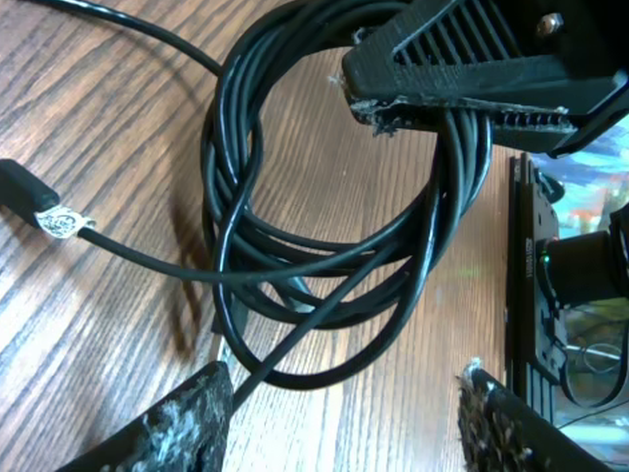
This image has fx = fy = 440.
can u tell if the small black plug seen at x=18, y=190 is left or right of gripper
left

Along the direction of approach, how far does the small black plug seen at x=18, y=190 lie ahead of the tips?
roughly 5.2 cm

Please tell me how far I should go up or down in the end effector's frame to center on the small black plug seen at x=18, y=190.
up 2.6 cm

